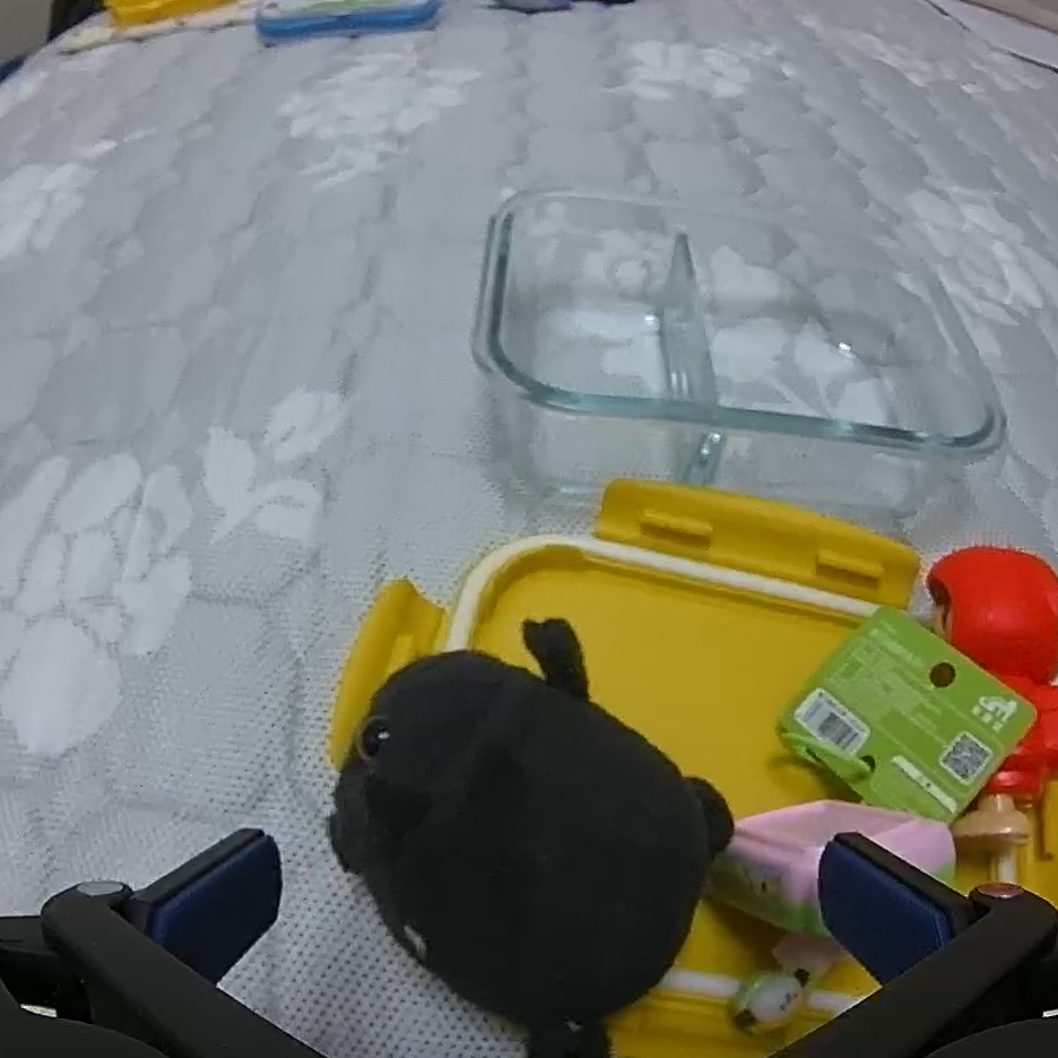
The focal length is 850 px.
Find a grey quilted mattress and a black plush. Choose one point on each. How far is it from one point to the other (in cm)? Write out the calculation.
Grey quilted mattress: pixel (14, 563), depth ≈ 26.5 cm
Black plush: pixel (522, 838), depth ≈ 16.2 cm
Offset across the image ≈ 20.0 cm
Depth offset = 26.5 − 16.2 = 10.3 cm
Total distance = √(offset across the image² + depth offset²) = √(20.0² + 10.3²) = 22.5 cm
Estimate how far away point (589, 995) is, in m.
0.17
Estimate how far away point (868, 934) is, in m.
0.12
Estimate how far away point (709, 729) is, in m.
0.25
